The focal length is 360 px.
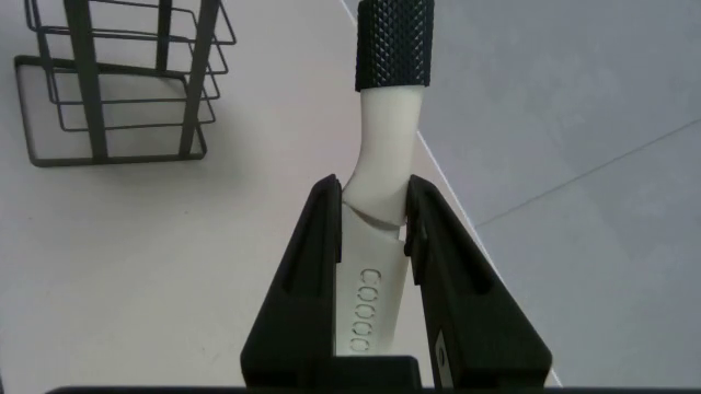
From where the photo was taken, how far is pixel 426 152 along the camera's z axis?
0.554m

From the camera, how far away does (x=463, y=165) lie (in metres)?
0.584

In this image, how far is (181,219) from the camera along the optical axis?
1.110 ft

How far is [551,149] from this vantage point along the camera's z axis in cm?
51.6

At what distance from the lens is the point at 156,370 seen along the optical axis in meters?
0.282

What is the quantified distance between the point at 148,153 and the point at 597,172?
55.0 centimetres

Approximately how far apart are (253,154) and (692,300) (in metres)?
0.559

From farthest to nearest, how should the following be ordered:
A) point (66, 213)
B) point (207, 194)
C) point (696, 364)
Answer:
1. point (696, 364)
2. point (207, 194)
3. point (66, 213)

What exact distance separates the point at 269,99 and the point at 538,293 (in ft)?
1.592

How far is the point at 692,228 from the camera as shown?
41.6 centimetres

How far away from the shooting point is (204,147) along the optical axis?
1.243ft

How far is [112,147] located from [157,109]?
2.41 inches

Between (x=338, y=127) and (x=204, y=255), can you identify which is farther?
(x=338, y=127)

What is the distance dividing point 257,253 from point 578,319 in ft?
1.630

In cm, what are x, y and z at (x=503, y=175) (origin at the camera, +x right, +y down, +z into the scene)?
(25.5, -3.7, 58.1)

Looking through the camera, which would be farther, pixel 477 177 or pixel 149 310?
pixel 477 177

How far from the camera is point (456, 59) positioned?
23.62 inches

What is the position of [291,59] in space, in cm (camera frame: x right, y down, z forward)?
(-7.8, -19.5, 49.7)

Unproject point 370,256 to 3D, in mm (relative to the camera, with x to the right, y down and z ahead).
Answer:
(7, 19, 114)

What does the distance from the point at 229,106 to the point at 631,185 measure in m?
0.513

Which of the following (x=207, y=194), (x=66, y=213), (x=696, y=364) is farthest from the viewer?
(x=696, y=364)

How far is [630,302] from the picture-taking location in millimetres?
482
